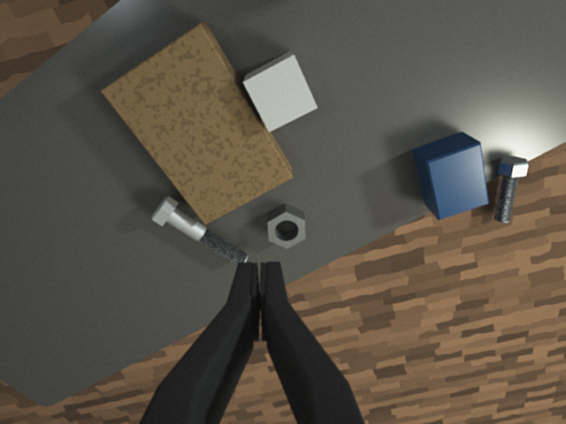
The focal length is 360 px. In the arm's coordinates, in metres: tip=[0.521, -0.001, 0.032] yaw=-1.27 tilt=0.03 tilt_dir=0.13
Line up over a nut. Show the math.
Nut: at (288, 235)
Spot straight below the gripper: (264, 172)
Offset right in the picture ~ 0.017 m
Offset up in the picture ~ -0.054 m
Picture right, in the arm's axes = (cos(yaw), sin(yaw)) = (cos(-1.27), sin(-1.27)) = (0.296, -0.955)
Picture up, in the arm's axes = (-sin(yaw), cos(yaw)) = (0.955, 0.296)
Move = offset right * picture right + offset up * picture up = 0.017 * (0.296, -0.955) + (-0.054) * (0.955, 0.296) = (-0.047, -0.032) m
Target = tip + move = (0.521, -0.001) + (-0.047, -0.032) = (0.474, -0.033) m
Distance to move = sqrt((-0.047)**2 + (-0.032)**2) = 0.057 m
Already lined up (within 0.02 m)? 0.057 >= 0.02, so no
